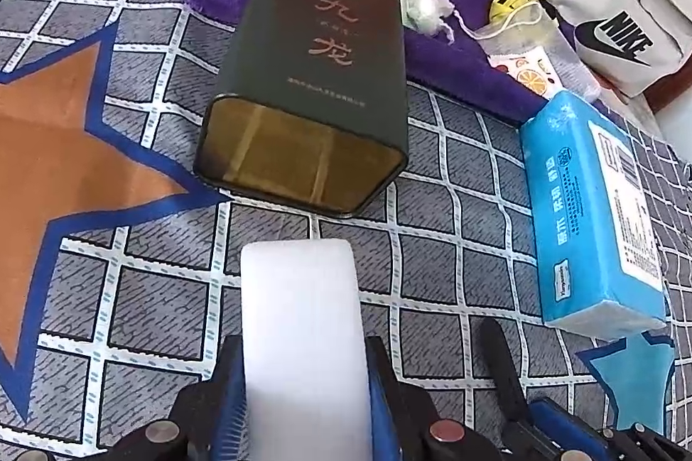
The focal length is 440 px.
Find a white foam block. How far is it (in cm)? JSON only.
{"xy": [303, 336], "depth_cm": 9.9}
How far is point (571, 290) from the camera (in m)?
0.219
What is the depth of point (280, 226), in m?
0.199
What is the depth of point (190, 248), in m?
0.181
